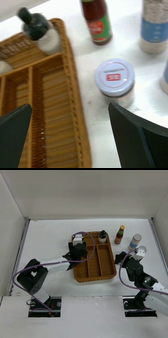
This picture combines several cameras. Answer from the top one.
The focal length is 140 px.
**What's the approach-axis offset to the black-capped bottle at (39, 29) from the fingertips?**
approx. 21.1 cm

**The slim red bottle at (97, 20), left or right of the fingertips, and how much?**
5.4 cm to the right

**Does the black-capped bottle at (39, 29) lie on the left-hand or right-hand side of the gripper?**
left

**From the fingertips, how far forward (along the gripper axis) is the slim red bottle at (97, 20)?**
approx. 22.0 cm

